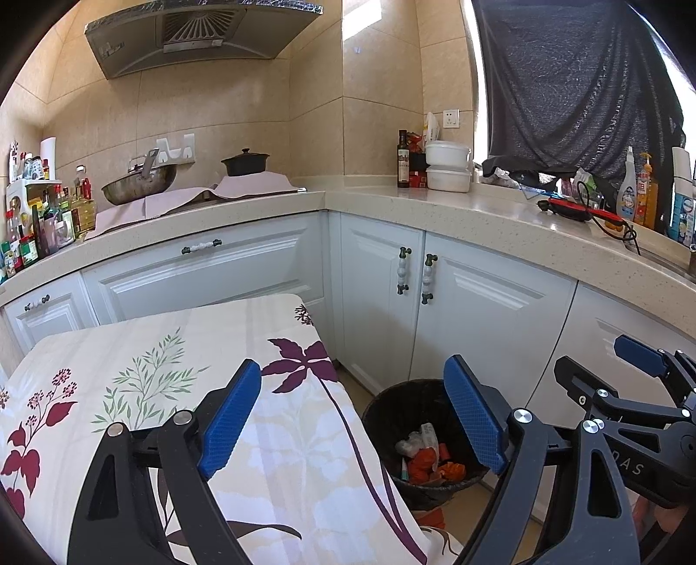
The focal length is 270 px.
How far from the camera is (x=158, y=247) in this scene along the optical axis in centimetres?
57.4

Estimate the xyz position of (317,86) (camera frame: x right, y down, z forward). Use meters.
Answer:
(-0.144, -0.868, 0.877)

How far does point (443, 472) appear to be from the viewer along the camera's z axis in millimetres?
428

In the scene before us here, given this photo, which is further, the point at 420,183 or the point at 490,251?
the point at 420,183

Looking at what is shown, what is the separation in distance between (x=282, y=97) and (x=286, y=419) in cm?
142.2

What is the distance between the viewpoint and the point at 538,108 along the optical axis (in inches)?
25.25

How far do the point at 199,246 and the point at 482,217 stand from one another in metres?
0.67

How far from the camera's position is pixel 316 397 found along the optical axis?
28.9 cm

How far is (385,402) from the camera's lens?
513mm

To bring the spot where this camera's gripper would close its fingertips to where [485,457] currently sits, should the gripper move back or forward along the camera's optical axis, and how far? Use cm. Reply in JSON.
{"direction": "back", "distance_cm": 6.2}

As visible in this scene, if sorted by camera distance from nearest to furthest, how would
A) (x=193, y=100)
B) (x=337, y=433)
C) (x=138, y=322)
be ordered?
(x=337, y=433) < (x=138, y=322) < (x=193, y=100)

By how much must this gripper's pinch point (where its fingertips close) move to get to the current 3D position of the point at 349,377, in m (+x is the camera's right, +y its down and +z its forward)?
(-0.011, 0.329, 0.959)

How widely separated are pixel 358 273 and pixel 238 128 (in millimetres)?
941

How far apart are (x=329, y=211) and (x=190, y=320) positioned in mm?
569

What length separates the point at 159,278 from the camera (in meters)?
0.60

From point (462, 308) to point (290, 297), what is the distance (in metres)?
0.36

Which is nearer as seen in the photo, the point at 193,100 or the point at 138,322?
the point at 138,322

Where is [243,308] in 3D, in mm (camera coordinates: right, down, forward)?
(-209, 32, 487)

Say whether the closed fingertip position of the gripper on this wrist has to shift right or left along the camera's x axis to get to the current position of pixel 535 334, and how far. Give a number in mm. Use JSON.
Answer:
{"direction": "right", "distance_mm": 338}

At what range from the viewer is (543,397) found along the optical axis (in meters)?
0.40

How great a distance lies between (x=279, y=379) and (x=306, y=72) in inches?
50.21

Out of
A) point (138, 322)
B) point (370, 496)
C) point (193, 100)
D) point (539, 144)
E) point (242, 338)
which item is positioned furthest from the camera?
point (193, 100)

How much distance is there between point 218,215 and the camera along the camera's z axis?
638 mm

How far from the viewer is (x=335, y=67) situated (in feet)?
2.48

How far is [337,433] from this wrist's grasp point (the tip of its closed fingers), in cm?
15.7

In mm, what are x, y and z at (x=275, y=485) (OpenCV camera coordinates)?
(-68, 173, 185)

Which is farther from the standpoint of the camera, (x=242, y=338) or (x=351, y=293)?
(x=351, y=293)
